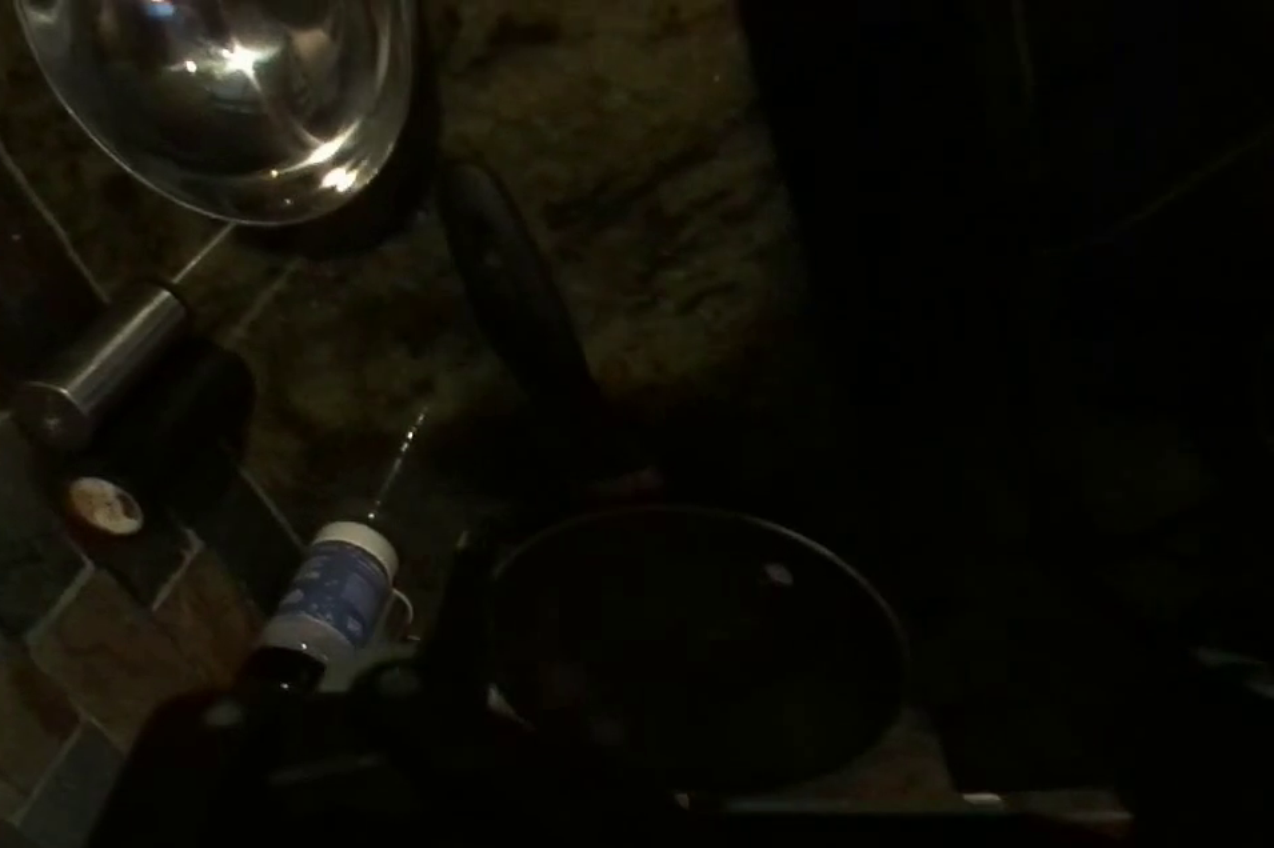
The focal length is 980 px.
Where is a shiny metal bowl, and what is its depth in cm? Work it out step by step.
Pixel: (239, 107)
Edges: (71, 114), (406, 114)
Apparent size = 406 - 71 = 335 px
Physical size ≈ 11.1 cm
Distance from the camera = focal length * physical size / apparent size = 980 * 11.1 / 335 = 32.5 cm
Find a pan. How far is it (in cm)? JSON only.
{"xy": [707, 654], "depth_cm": 50.4}
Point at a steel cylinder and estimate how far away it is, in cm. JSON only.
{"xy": [106, 367], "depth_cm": 38.4}
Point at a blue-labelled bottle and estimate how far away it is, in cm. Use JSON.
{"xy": [334, 592], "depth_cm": 45.6}
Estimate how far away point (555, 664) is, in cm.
51.1
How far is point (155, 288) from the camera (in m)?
0.418
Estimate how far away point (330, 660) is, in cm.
43.7
